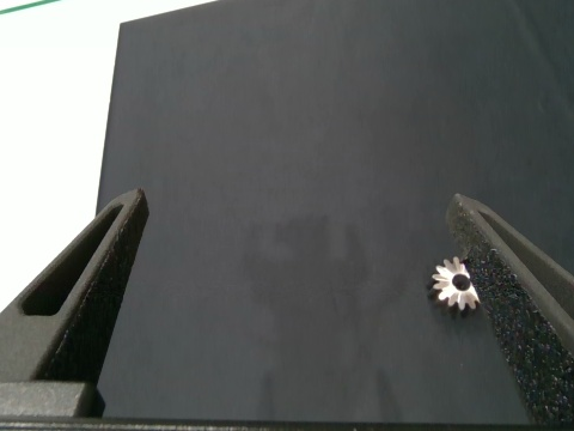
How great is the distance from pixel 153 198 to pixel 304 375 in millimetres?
282

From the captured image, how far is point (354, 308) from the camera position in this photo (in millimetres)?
400

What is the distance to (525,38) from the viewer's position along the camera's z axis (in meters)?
0.531

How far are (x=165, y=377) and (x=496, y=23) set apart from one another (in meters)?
0.619

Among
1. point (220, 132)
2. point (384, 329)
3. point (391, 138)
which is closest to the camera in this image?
point (384, 329)

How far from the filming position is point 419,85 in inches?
20.39

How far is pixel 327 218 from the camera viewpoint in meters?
0.448

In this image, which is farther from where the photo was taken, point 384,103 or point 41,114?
point 41,114

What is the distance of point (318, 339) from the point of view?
15.36 inches

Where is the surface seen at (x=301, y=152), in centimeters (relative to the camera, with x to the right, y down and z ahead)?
(1.8, -7.9, 49.3)

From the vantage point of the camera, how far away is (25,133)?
0.574m

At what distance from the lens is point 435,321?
0.385 m

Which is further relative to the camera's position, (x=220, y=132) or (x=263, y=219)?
(x=220, y=132)

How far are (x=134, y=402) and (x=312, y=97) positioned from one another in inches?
16.71

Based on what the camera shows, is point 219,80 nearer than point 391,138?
No

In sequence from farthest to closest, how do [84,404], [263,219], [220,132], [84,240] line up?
[220,132] > [263,219] > [84,240] > [84,404]

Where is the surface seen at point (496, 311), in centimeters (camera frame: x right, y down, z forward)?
(5.4, 2.5, 10.2)

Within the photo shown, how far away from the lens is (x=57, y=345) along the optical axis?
0.228 feet

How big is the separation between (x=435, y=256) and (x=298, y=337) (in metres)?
0.165

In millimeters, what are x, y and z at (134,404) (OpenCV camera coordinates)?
(-154, 190, 382)

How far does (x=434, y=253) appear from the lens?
0.415 m

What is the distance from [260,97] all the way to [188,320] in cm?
31.4

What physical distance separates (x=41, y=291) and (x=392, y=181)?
422 mm
